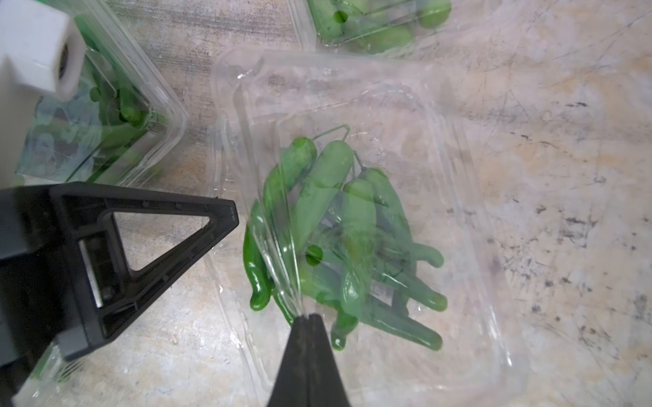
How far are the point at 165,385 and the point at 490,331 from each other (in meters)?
0.26

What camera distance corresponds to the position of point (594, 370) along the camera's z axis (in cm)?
21.0

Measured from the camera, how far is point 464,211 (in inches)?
8.34

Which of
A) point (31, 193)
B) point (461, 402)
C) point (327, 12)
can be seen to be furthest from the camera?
point (461, 402)

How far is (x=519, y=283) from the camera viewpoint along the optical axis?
0.692ft

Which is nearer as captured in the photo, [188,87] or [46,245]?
[46,245]

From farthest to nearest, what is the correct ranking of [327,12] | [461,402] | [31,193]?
1. [461,402]
2. [327,12]
3. [31,193]

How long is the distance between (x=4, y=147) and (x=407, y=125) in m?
0.23

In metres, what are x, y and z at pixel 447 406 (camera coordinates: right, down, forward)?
(0.089, 0.139, 0.209)

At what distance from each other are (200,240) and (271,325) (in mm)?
103

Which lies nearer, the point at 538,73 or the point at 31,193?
the point at 31,193

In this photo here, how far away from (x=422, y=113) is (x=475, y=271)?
0.12 metres

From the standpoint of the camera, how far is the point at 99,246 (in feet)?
0.32

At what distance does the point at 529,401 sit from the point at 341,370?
0.14 meters

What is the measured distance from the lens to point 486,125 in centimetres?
21.3

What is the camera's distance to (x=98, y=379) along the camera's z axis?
0.686 feet

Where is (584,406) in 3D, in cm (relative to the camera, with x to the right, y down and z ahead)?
(18.3, 13.4, 21.0)

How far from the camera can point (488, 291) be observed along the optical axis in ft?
0.69

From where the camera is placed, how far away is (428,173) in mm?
212

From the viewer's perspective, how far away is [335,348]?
0.531 ft

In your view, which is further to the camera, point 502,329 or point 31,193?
point 502,329

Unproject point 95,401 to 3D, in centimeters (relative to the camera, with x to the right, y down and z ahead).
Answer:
(-19.1, 15.2, 20.9)

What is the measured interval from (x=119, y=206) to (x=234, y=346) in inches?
5.95
